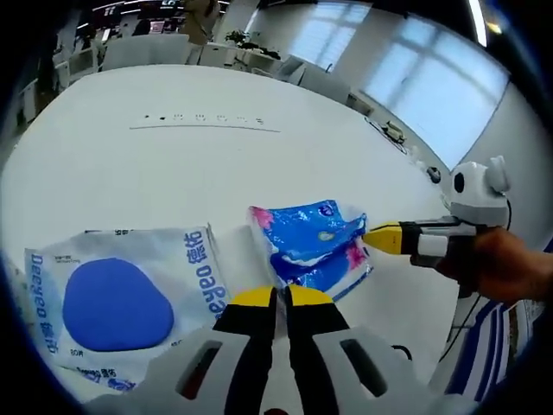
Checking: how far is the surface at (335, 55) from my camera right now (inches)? The camera is 87.1 in from the surface at (335, 55).
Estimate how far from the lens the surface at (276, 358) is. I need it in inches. Its depth is about 4.3 in.
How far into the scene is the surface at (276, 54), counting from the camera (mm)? Around 2454 mm.
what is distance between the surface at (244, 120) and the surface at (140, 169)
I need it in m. My estimate is 0.227 m.
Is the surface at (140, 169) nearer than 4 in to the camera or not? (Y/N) N
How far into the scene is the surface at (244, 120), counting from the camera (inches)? Approximately 13.0 in.
